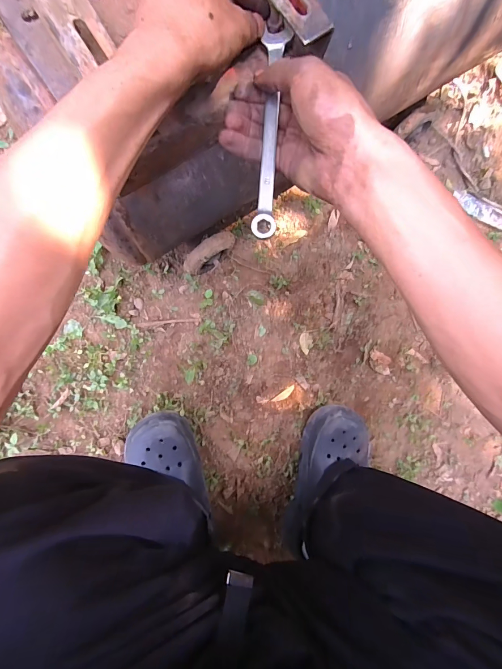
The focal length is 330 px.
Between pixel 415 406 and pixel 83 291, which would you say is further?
pixel 415 406

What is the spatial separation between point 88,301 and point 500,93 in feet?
2.930

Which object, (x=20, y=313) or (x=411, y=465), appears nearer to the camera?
(x=20, y=313)

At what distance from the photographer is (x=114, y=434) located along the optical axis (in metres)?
0.557

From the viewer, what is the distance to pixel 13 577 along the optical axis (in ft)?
0.489

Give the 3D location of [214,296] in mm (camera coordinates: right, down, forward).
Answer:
(-65, -68, 579)

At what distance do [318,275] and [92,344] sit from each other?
41.7 cm

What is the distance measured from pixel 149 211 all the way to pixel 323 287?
36.6 cm

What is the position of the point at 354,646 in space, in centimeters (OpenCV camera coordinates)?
(8.6, 25.7, 27.0)

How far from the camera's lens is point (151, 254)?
1.266 feet

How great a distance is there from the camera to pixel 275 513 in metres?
0.599

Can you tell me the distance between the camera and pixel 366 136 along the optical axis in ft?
0.688

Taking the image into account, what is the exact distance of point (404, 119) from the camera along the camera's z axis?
0.550 metres

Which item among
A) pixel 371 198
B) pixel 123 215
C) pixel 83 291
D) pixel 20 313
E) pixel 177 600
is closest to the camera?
pixel 20 313

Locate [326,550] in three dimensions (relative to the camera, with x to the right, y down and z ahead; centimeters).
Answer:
(10.1, 29.2, 44.1)

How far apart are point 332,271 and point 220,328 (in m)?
0.235

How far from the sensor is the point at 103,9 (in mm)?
265

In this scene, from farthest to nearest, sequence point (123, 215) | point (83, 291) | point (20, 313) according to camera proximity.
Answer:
1. point (83, 291)
2. point (123, 215)
3. point (20, 313)

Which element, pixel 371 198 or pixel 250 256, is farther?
pixel 250 256

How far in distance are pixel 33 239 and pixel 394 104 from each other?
1.506ft

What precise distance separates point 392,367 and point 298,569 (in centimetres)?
39.4

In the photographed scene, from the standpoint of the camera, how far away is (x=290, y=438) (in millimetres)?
605

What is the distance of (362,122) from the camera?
8.23 inches
